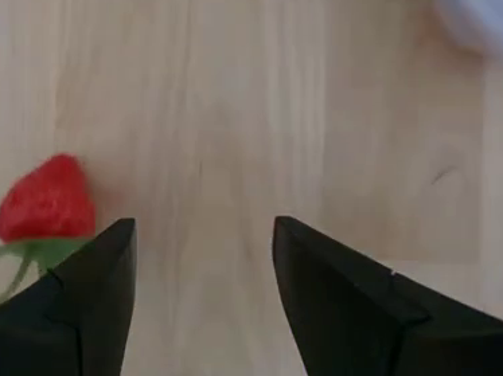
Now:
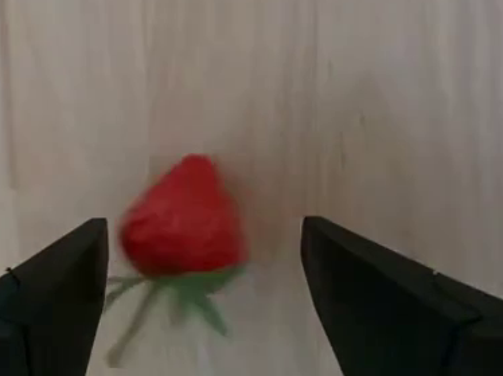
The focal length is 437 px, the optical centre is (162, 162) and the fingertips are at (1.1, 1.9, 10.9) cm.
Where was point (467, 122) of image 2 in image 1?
[284, 143]
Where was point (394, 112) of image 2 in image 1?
[236, 132]
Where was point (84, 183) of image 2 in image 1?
out of view
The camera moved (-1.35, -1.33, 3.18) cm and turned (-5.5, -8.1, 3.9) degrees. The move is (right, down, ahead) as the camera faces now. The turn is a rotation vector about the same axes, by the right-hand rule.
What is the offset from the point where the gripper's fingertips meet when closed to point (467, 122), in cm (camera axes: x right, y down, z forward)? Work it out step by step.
Same point in image 1: (284, 143)
Lens distortion: small
Without the rotation = (284, 143) rotated by (5.5, 8.1, -3.9) degrees = (352, 88)
Shift in x = 352 − 467 = -115 px
Pixels from centre = 352 − 162 = 190 px
Depth = (focal length × move right − pixels from centre × move ahead) / shift = (437 × (-1.35) − 190 × 3.18) / (-115) = (-589.95 − 604.2) / (-115) = -1194.15 / (-115) = 10.4 cm
Right of the camera = (x − centre x) × depth / focal length = (467 − 162) × 10.4 / 437 = 7.3 cm
Down from the camera = (y − centre y) × depth / focal length = (122 − 162) × 10.4 / 437 = -1.0 cm
Offset = (right, down, depth) − fingertips = (7.3, -1.0, 10.4) − (1.1, 1.9, 10.9) = (6.2, -2.9, -0.5) cm
Would the fingertips close on that exact spot? no
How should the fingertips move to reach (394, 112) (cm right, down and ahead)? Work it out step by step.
Same point in image 1: (236, 132)
Lens distortion: small
Without the rotation = (236, 132) rotated by (5.5, 8.1, -3.9) degrees = (299, 80)
Shift in x = 299 − 394 = -95 px
Pixels from centre = 299 − 162 = 137 px
Depth = (focal length × move right − pixels from centre × move ahead) / shift = (437 × (-1.35) − 137 × 3.18) / (-95) = (-589.95 − 435.66) / (-95) = -1025.61 / (-95) = 10.8 cm
Right of the camera = (x − centre x) × depth / focal length = (394 − 162) × 10.8 / 437 = 5.7 cm
Down from the camera = (y − centre y) × depth / focal length = (112 − 162) × 10.8 / 437 = -1.2 cm
Offset = (right, down, depth) − fingertips = (5.7, -1.2, 10.8) − (1.1, 1.9, 10.9) = (4.6, -3.1, -0.1) cm
Would the fingertips close on that exact spot? no
